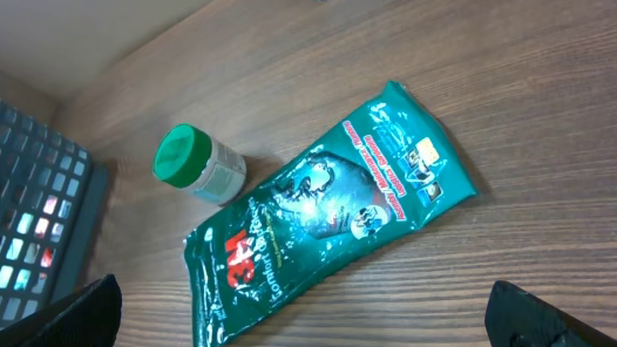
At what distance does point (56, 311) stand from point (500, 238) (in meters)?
0.264

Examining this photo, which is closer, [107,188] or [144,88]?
[107,188]

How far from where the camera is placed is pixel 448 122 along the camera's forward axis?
32.1cm

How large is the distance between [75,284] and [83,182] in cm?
15.6

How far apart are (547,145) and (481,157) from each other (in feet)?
0.144

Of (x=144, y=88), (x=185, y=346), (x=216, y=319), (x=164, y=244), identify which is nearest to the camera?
(x=216, y=319)

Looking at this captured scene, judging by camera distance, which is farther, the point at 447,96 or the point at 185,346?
the point at 185,346

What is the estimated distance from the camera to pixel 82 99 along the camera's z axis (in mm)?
883

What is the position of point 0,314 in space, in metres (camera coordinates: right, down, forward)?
(-0.384, 0.176, 0.471)

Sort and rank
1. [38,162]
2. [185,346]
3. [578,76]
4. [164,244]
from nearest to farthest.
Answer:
[578,76], [185,346], [164,244], [38,162]

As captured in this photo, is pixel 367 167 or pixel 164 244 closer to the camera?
pixel 367 167

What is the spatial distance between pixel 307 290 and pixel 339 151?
0.126 meters

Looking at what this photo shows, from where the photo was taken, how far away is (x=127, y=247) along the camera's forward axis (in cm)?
52.3

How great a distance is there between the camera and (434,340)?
0.865 ft

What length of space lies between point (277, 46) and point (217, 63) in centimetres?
12.4

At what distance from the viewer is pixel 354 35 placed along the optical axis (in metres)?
0.429

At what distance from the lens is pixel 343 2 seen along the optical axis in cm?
46.4

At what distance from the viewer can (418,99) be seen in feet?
1.137

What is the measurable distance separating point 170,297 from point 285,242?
17.6 centimetres

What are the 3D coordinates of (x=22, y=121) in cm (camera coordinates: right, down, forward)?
(-41.4, -7.6, 53.8)

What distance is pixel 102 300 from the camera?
0.286ft

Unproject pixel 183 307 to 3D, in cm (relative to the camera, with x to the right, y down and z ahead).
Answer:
(-13.5, 14.5, 41.3)

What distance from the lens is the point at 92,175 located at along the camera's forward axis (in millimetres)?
615
